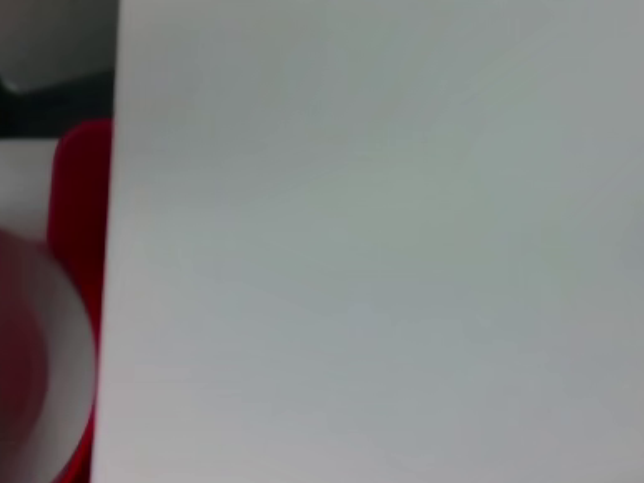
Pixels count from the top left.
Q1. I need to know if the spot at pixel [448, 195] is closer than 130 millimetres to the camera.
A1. No

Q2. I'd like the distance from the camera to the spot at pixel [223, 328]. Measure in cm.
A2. 23.0 centimetres

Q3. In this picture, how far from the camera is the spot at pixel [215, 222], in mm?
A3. 235 millimetres

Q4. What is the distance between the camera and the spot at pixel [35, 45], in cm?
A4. 97.3 centimetres

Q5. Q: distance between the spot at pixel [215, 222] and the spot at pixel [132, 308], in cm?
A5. 2.8 centimetres

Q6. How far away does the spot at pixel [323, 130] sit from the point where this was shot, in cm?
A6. 23.2 centimetres

